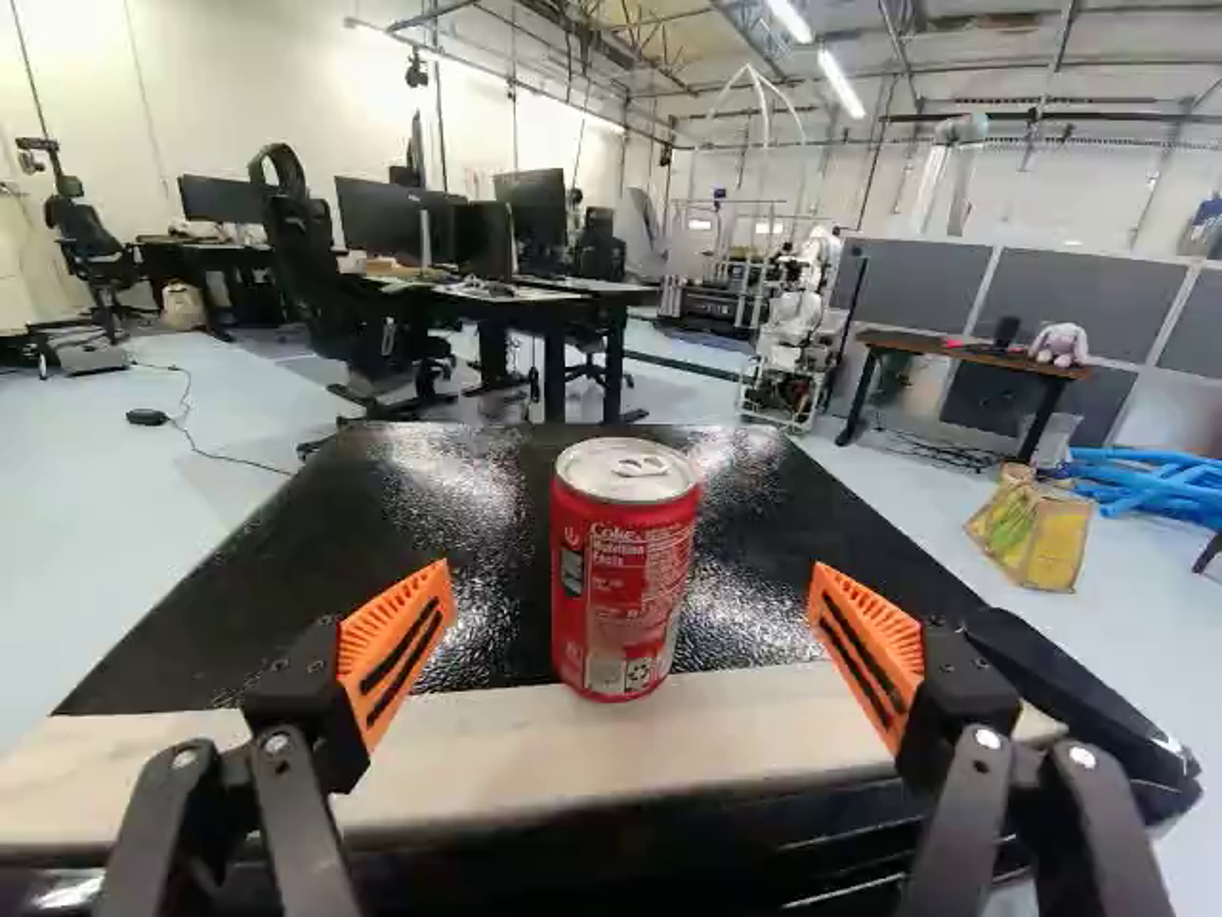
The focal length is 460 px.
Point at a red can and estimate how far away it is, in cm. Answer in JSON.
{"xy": [625, 575], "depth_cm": 16.7}
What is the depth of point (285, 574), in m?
0.267
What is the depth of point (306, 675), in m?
0.113
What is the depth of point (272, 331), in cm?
444.9
